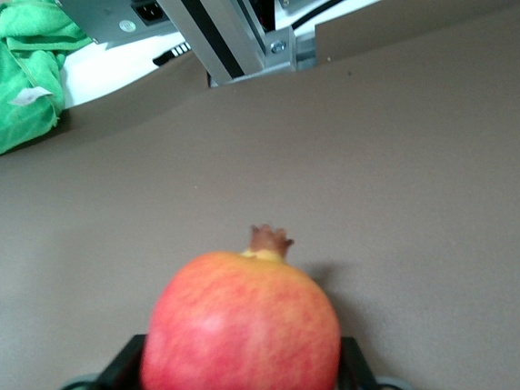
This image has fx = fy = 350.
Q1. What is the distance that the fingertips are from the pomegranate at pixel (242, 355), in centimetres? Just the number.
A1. 5.8

